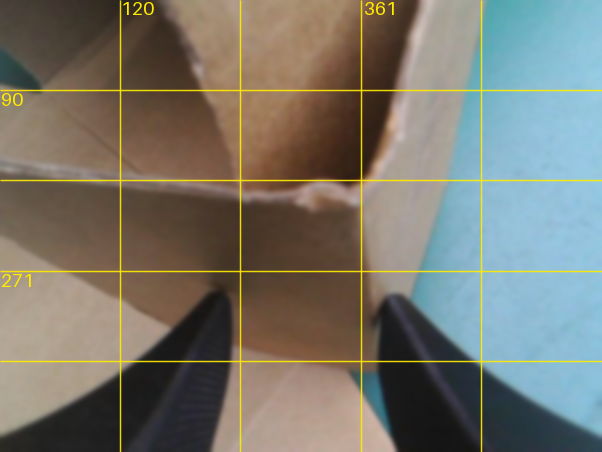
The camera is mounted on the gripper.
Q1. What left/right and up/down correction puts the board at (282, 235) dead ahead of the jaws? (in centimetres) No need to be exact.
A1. left 0 and up 4

